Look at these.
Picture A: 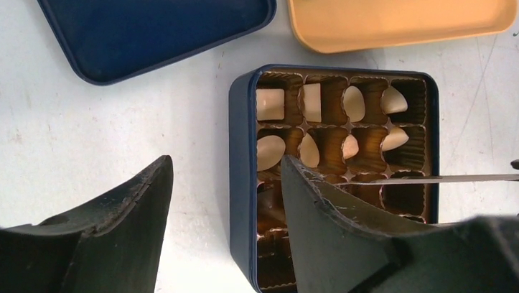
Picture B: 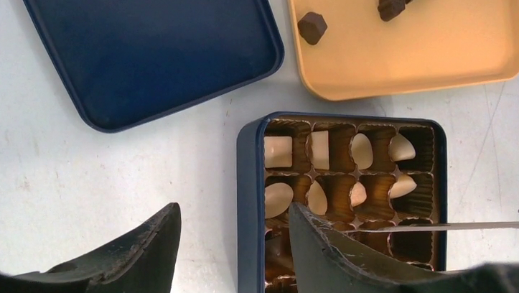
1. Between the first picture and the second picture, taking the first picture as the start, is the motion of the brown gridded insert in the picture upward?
No
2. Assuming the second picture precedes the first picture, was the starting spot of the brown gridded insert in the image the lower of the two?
Yes
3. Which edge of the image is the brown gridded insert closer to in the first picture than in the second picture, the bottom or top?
Top
